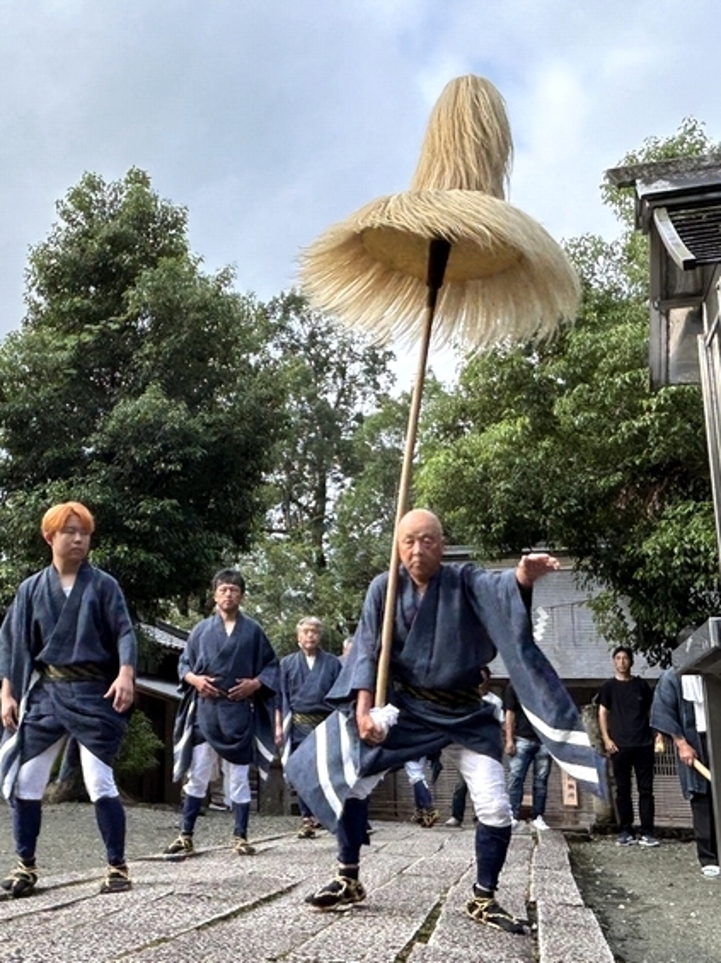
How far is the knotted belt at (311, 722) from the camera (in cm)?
935.5
